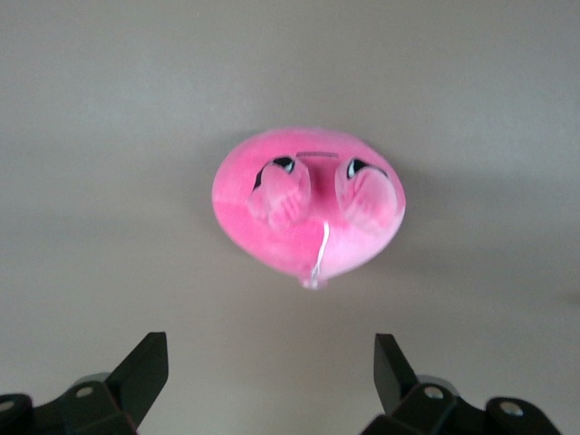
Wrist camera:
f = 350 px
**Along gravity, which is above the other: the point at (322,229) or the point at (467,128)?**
It's the point at (322,229).

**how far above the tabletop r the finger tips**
I'd estimate 0.275 m.

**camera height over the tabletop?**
It's 0.421 m up.

